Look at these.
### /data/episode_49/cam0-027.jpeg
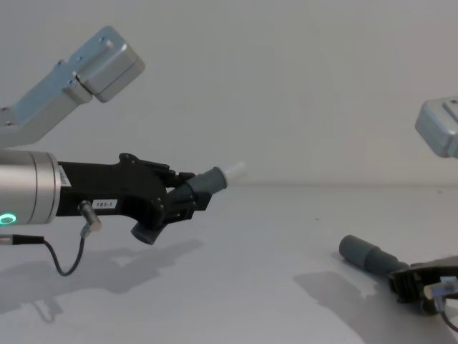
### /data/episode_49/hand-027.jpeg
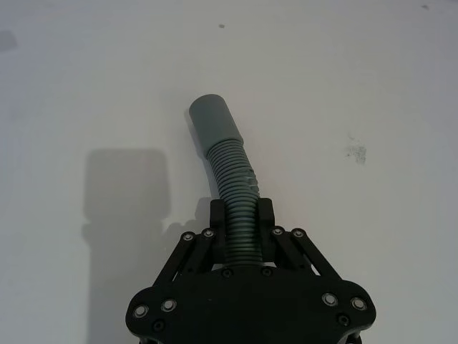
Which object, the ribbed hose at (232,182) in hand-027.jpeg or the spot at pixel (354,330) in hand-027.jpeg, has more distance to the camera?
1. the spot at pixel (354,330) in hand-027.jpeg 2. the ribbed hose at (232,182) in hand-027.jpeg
2
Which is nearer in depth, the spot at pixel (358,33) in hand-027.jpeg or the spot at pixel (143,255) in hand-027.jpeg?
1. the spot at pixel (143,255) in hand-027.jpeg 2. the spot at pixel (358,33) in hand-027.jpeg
1
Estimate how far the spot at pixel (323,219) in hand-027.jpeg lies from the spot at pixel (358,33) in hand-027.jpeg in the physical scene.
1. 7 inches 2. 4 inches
1
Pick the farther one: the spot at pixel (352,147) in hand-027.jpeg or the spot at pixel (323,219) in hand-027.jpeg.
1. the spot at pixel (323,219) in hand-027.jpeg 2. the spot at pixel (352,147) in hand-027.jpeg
2
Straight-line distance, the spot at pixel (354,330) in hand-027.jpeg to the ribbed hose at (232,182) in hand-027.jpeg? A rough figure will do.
4 inches
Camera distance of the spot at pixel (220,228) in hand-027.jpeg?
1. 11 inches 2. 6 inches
2
